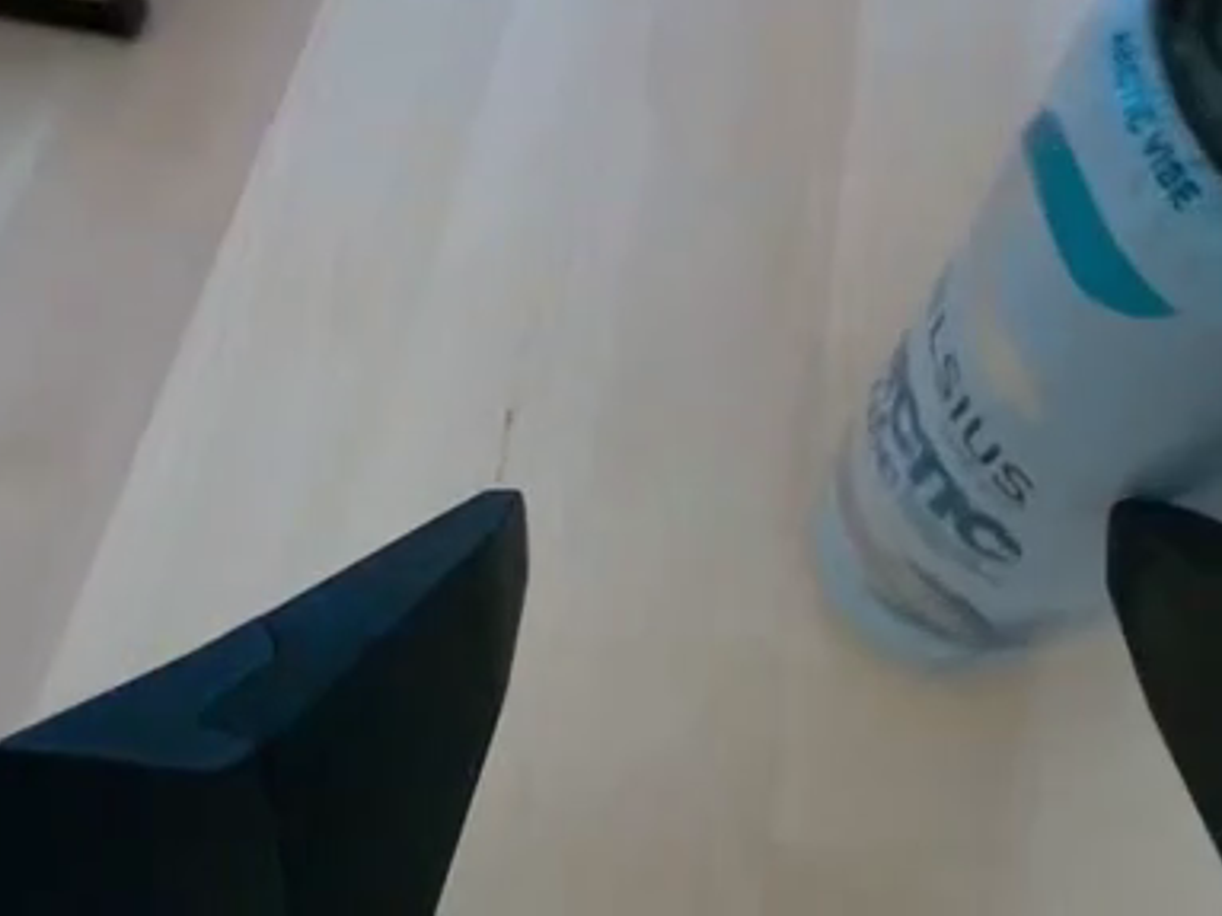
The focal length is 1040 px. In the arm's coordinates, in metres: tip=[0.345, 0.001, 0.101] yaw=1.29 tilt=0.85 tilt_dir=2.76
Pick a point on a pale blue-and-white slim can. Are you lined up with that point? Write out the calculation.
Pale blue-and-white slim can: at (1099, 311)
Going straight down, the gripper lands at: (713, 705)
Error right in the picture ~ 0.023 m
Error up in the picture ~ 0.016 m
Picture right, in the arm's axes = (cos(yaw), sin(yaw)) = (cos(1.29), sin(1.29)) = (0.277, 0.961)
Picture up, in the arm's axes = (-sin(yaw), cos(yaw)) = (-0.961, 0.277)
Move = error right * picture right + error up * picture up = 0.023 * (0.277, 0.961) + 0.016 * (-0.961, 0.277) = (-0.009, 0.027) m
Goal = tip + move = (0.345, 0.001) + (-0.009, 0.027) = (0.336, 0.028) m
Length of the move = sqrt((-0.009)**2 + 0.027**2) = 0.028 m
Lined up (within 0.02 m)? 0.028 >= 0.02, so no
